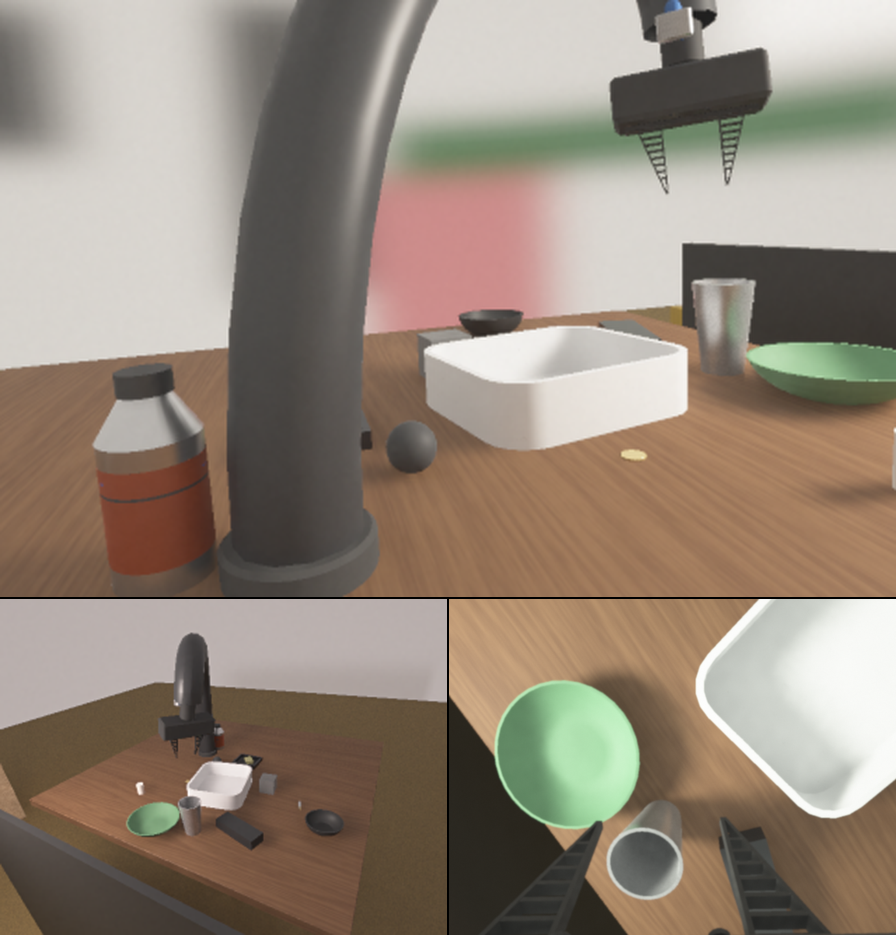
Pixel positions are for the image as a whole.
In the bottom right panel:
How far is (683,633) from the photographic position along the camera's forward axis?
1.062 ft

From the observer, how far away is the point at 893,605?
0.295 metres

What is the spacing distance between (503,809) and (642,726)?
0.352 m

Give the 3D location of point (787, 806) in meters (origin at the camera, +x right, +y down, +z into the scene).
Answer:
(0.130, 0.044, 0.350)

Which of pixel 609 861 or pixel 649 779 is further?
pixel 649 779

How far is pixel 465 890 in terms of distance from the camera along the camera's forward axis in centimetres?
41.3

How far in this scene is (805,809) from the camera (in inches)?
11.44

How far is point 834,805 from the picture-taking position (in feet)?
0.978

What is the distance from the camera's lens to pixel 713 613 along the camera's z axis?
1.038 ft

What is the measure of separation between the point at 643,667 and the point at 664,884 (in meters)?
0.223

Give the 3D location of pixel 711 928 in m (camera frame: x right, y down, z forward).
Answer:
(0.048, 0.201, 0.392)

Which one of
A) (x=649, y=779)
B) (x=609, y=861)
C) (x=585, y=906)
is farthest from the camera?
(x=585, y=906)

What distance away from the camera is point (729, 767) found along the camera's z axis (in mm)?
348

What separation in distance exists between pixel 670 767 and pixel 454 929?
32.5 centimetres

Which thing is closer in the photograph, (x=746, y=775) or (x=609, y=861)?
(x=609, y=861)

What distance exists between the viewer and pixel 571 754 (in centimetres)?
36.0

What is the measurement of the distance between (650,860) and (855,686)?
0.277 m
